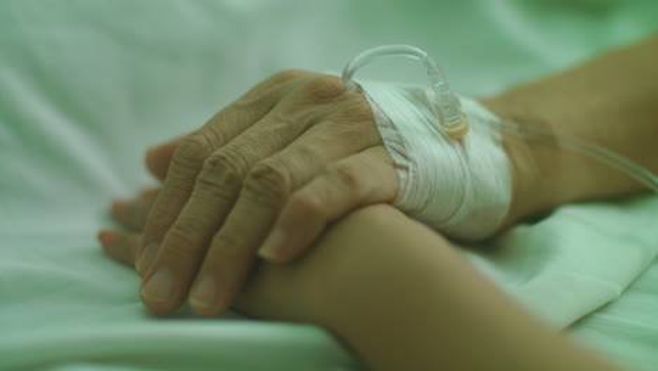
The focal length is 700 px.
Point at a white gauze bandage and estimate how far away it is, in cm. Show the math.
Position in the image: (443, 162)
Edge pixels: (376, 82), (497, 228)
Size in the image = √((497 - 376)² + (228 - 82)²) = 190 px
Actual size ≈ 8.5 cm
Distance from the camera = focal length × actual size / size in the image = 700 × 8.5 / 190 = 31.3 cm
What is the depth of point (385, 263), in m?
0.247
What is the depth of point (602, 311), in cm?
29.6
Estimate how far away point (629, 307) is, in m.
0.299
